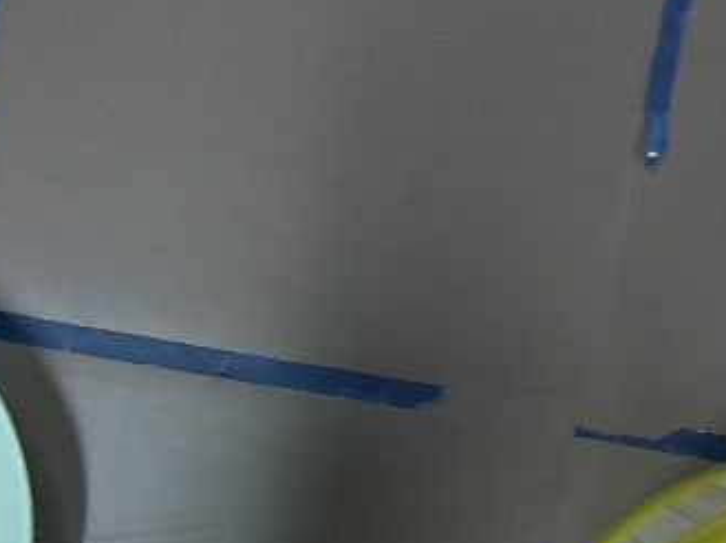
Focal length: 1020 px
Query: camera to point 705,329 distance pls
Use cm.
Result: 37.6 centimeters
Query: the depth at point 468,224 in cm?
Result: 37.8 centimeters
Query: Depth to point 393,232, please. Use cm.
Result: 37.8 centimeters
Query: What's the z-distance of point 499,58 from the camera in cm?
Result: 38.3 centimeters
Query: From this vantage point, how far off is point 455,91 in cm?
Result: 38.2 centimeters
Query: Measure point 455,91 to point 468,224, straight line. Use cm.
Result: 4.9 centimeters
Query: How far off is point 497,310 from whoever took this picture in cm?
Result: 37.6 centimeters
